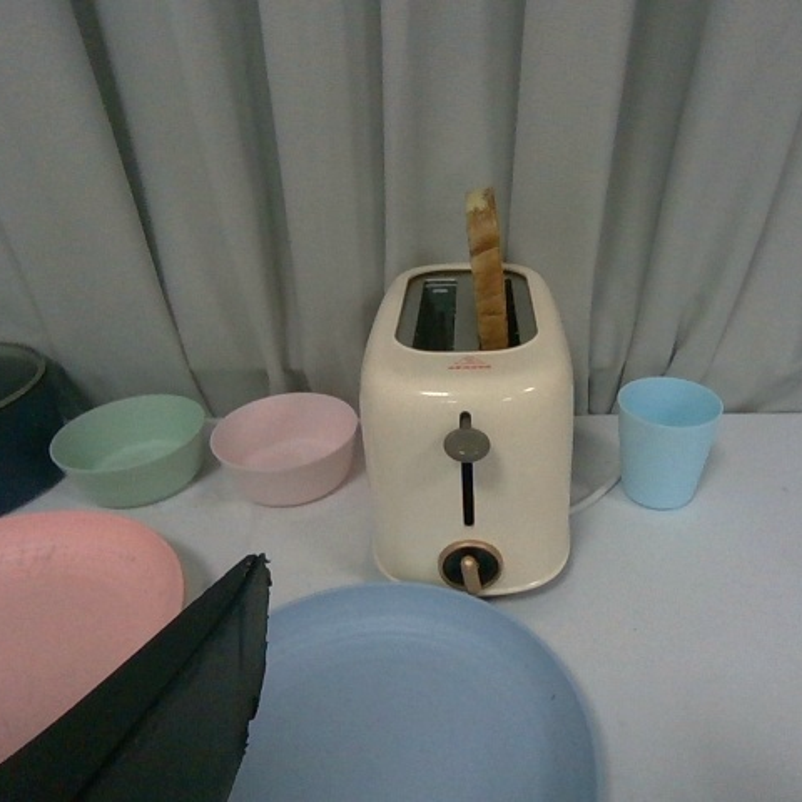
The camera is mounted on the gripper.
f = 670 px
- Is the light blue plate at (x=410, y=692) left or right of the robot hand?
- Left.
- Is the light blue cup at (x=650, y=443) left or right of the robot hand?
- Right.
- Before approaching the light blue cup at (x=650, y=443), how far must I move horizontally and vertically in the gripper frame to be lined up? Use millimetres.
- 126 millimetres right, 189 millimetres down.
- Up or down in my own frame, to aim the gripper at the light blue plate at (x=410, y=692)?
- Down.
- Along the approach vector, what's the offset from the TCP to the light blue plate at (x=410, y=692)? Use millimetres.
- 165 millimetres.
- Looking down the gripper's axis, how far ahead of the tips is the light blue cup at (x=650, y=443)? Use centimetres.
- 32.3 centimetres.
